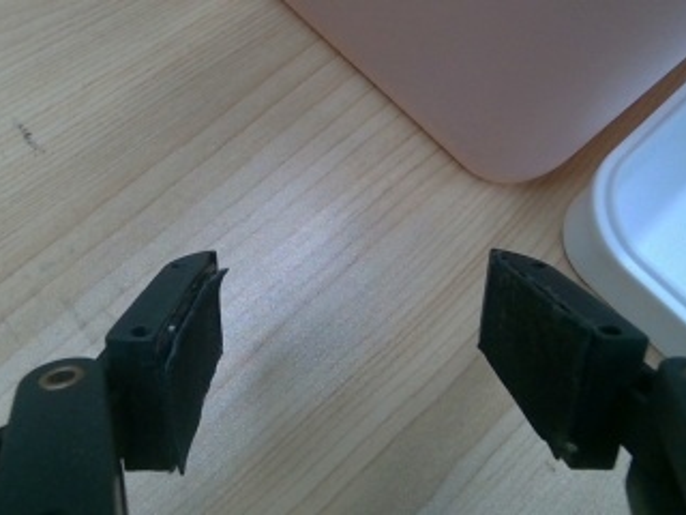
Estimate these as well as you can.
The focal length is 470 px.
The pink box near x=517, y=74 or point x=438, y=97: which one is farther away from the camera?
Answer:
Between the pink box near x=517, y=74 and point x=438, y=97, the object deeper in the scene is point x=438, y=97.
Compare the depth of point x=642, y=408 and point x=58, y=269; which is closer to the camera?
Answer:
When point x=642, y=408 and point x=58, y=269 are compared by distance to the camera, the closer is point x=642, y=408.
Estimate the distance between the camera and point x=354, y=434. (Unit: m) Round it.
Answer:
The image puts point x=354, y=434 at a depth of 0.14 metres.
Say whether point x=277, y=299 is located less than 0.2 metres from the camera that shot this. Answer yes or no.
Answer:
Yes.
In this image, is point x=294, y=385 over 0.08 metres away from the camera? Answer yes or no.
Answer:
Yes.
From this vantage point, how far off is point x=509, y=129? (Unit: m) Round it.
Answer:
The distance from the camera to point x=509, y=129 is 0.15 metres.
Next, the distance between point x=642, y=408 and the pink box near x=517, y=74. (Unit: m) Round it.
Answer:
The distance from point x=642, y=408 to the pink box near x=517, y=74 is 0.09 metres.
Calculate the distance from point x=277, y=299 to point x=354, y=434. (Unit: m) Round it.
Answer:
Point x=354, y=434 lies at a distance from point x=277, y=299 of about 0.05 metres.
